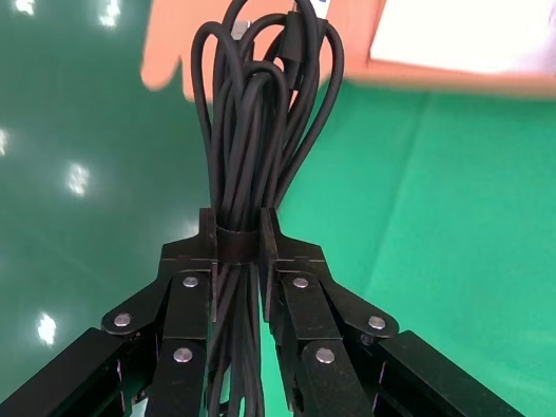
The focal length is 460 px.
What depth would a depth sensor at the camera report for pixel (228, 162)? ~159 mm.
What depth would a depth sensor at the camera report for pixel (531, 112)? ~374 mm.
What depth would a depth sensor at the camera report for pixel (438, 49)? ~396 mm.
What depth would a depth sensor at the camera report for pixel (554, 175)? ~370 mm.
